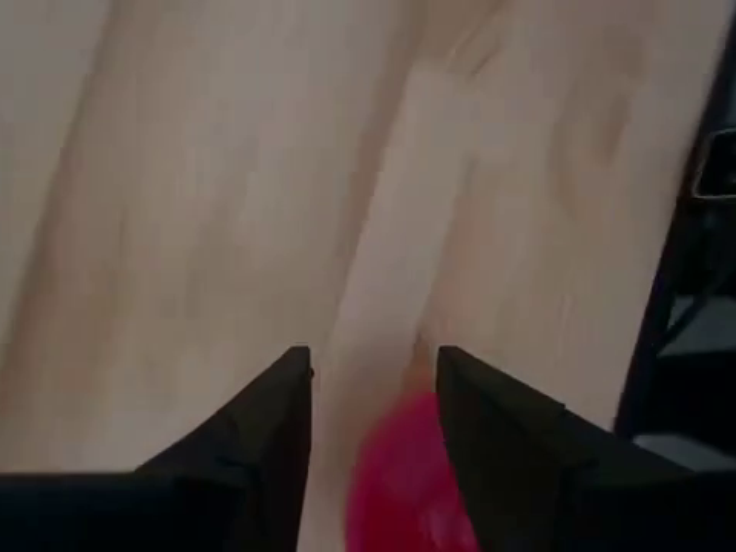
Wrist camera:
Prompt: Between the spot at (x=94, y=391) and the spot at (x=0, y=486), what's the distance, in millimetres? Tell me briefly.
Response: It's about 204 mm.

Prompt: which of the spot at (x=0, y=486) and the spot at (x=230, y=325) does the camera see from farther away
Tell me briefly.
Response: The farther one is the spot at (x=230, y=325).

Prompt: At what distance from the camera does the spot at (x=321, y=469) appear, in millimetres? Tell me briefly.
Response: 249 mm from the camera.

Prompt: Looking at this photo, what's the depth of the spot at (x=135, y=313), in millimetres? Tell me briefly.
Response: Maybe 214 mm.

